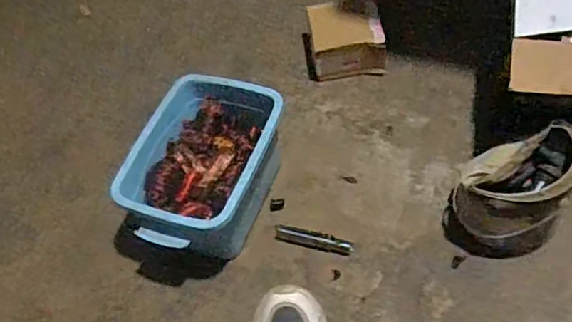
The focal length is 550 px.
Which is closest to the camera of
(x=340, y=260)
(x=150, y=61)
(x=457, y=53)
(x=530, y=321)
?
(x=530, y=321)

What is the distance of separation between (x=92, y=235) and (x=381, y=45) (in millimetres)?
616

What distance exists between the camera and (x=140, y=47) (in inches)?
45.29

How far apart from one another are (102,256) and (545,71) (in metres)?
0.744

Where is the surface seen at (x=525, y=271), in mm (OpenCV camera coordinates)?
(348, 160, 783)

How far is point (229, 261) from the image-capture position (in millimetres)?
883

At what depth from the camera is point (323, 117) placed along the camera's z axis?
100.3 centimetres

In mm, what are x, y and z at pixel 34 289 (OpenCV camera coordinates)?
(-402, 206, 881)

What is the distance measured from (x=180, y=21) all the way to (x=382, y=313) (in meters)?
0.753

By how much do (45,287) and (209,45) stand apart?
1.813 feet

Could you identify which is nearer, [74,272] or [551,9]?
[551,9]

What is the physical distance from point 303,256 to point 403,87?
14.38 inches

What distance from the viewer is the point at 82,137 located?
1080 mm

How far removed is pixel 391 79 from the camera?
1007mm

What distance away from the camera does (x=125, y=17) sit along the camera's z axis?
1.213 meters

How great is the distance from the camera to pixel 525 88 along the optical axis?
740 millimetres

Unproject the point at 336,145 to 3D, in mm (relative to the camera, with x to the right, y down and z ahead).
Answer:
(90, -27, 976)

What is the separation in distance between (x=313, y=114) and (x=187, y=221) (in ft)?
1.111

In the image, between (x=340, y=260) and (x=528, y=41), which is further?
(x=340, y=260)

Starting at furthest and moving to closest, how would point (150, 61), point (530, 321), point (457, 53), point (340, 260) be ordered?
point (150, 61) > point (457, 53) > point (340, 260) > point (530, 321)

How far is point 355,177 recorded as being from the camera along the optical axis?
94.5cm

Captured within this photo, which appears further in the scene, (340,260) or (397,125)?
(397,125)

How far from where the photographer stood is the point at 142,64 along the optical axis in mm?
1127
